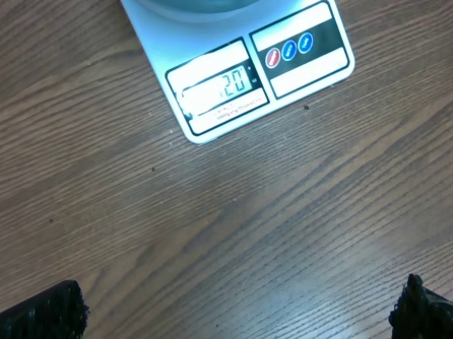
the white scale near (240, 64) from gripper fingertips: 21.1 centimeters.
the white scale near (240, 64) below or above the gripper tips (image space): Above.
